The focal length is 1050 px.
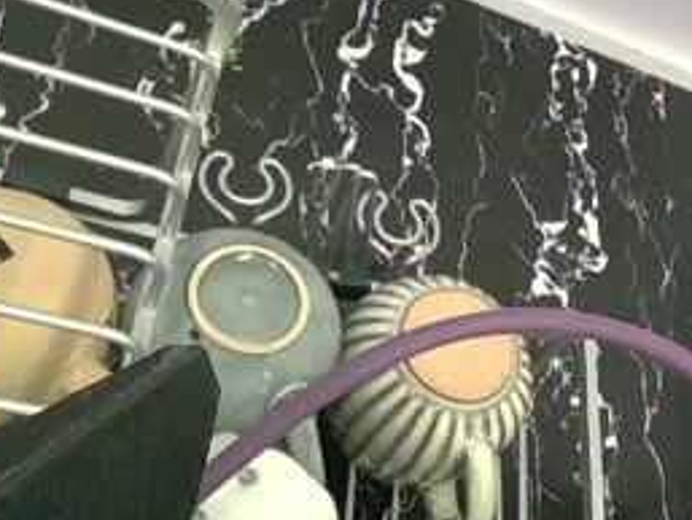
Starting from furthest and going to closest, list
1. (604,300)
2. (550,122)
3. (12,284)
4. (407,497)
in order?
1. (550,122)
2. (604,300)
3. (407,497)
4. (12,284)

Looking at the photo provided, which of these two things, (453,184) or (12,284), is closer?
(12,284)

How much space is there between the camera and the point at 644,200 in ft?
2.512

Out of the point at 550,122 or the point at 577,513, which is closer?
the point at 577,513

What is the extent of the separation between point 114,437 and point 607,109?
2.404ft

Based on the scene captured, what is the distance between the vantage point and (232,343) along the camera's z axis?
0.453m

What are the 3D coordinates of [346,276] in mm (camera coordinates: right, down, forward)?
(2, 9, 569)

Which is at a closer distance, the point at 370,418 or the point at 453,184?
the point at 370,418

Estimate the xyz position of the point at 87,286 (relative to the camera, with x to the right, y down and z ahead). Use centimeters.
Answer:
(-10.2, 1.1, 44.8)

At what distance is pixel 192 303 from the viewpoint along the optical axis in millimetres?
457

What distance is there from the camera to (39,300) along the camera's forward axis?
431mm

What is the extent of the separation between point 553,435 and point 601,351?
0.078 metres

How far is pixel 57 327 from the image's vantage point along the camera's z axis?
1.329ft

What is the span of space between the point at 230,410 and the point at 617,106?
1.566ft

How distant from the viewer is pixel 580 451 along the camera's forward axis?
2.089 feet

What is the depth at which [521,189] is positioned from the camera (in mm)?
729

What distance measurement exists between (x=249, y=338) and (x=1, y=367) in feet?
0.313

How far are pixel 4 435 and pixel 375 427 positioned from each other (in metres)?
0.381

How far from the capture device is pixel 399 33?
766 millimetres

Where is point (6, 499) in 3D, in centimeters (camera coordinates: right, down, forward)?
(-2.9, 2.1, 9.7)

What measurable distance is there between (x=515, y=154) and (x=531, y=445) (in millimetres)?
222

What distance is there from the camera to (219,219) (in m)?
0.637

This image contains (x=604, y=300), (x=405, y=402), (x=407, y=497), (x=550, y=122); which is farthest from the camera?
(x=550, y=122)
